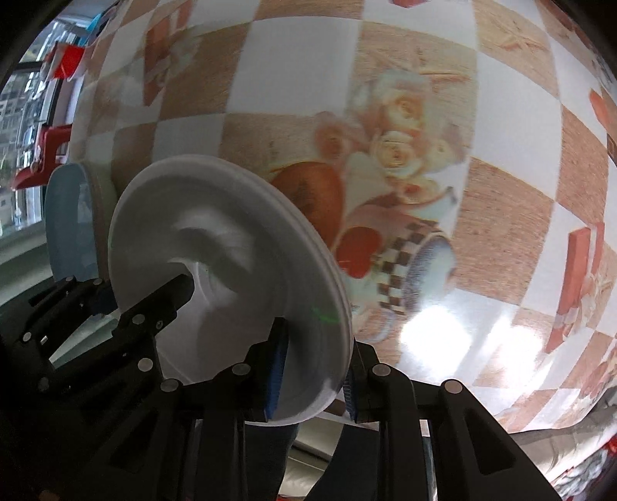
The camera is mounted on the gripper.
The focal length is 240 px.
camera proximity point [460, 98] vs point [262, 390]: point [262, 390]
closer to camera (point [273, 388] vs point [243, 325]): point [273, 388]
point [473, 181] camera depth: 10.4 centimeters
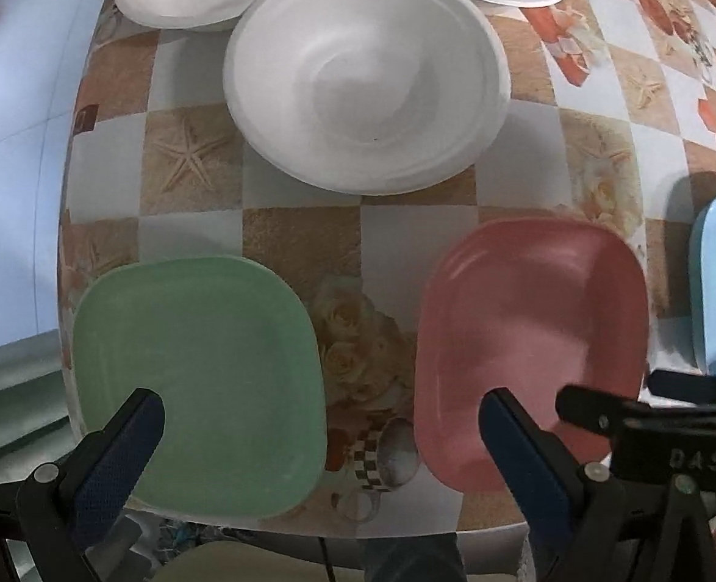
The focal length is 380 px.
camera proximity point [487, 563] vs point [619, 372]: point [619, 372]
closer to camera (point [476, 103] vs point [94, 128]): point [476, 103]
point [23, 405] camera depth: 43.8 centimeters
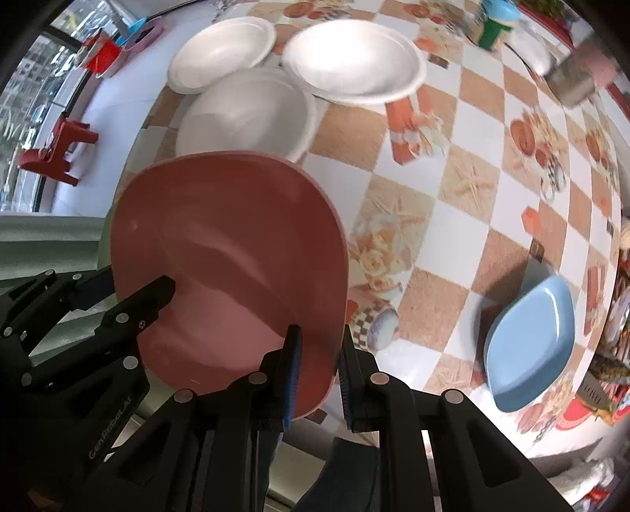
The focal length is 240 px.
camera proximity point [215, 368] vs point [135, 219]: point [135, 219]
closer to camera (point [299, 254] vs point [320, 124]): point [299, 254]
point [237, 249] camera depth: 13.0 centimeters
